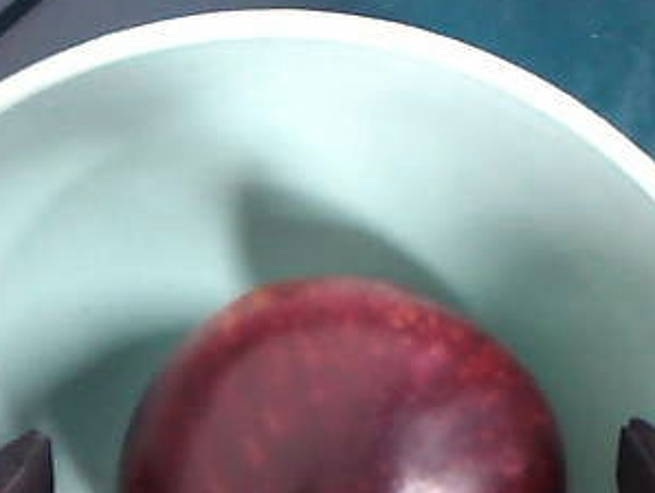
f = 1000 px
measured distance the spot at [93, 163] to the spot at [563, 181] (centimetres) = 6.4
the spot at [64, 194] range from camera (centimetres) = 14.0
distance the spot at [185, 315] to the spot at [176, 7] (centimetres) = 5.5
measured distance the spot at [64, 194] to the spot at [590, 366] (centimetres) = 7.8
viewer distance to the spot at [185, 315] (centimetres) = 16.7
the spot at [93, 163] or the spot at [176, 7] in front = spot at [93, 163]
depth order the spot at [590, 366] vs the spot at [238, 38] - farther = spot at [590, 366]
